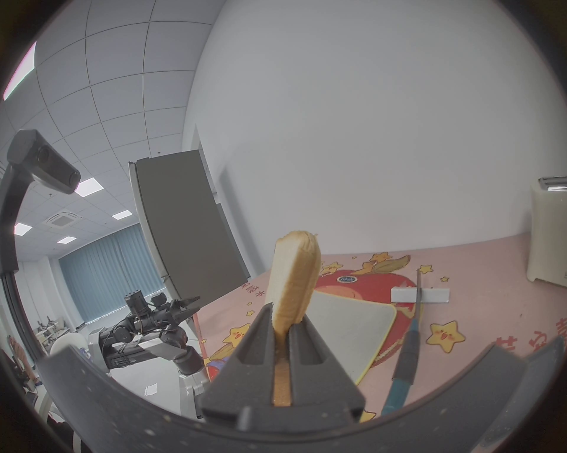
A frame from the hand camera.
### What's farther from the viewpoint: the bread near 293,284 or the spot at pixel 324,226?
It would be the spot at pixel 324,226.

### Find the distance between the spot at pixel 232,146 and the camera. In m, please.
It's about 0.989 m away.

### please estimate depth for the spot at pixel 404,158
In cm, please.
It's about 33.4 cm away.

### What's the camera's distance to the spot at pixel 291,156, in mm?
Somewhere near 643 mm.

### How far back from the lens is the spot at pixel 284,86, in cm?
Somewhere near 51.8 cm.

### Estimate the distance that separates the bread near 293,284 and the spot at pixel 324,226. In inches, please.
About 23.7 in.

